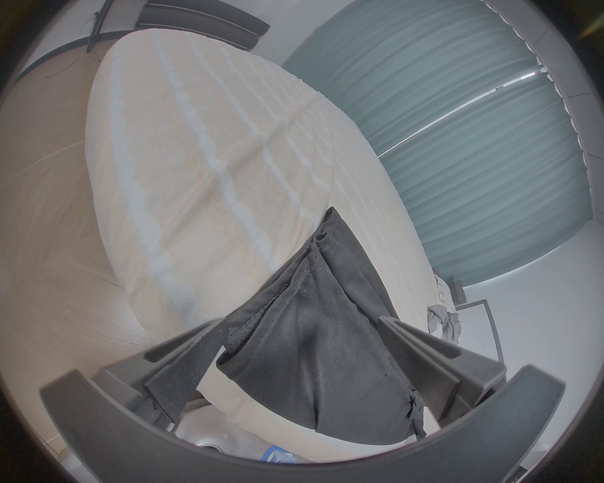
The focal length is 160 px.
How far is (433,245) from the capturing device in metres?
1.43

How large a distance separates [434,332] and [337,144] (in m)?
0.76

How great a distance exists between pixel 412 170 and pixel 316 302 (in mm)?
1695

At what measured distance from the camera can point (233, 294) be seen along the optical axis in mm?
109

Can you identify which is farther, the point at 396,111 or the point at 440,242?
the point at 440,242

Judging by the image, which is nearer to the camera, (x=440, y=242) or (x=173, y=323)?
(x=173, y=323)

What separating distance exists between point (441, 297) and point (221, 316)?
1545 mm

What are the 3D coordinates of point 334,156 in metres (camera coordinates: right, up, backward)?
(0.075, 0.192, -0.340)

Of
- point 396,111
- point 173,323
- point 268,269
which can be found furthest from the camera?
point 396,111

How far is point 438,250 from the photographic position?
1.42m

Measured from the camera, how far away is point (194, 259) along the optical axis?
0.325 ft

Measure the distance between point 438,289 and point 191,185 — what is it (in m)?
1.67

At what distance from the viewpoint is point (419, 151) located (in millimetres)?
1171

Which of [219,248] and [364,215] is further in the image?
[364,215]

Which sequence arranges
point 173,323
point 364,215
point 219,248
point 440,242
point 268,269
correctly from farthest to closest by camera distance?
point 440,242 > point 364,215 > point 268,269 > point 219,248 > point 173,323

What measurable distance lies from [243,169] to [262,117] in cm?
12.6

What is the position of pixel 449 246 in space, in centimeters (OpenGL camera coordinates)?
(154.8, -4.5, -133.7)

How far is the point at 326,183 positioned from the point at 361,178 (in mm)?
243

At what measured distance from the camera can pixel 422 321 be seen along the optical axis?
0.44 metres

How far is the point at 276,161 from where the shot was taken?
0.638ft

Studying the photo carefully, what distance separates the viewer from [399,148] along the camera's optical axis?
4.113 ft

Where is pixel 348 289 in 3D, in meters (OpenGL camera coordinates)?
(0.056, -0.056, -0.183)

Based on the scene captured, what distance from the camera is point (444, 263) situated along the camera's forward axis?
1440 mm
